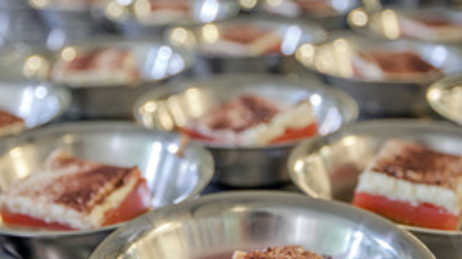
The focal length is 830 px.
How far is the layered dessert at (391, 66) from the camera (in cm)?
57.8
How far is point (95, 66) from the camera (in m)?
0.583
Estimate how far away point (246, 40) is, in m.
0.650
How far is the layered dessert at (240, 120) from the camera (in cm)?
47.3
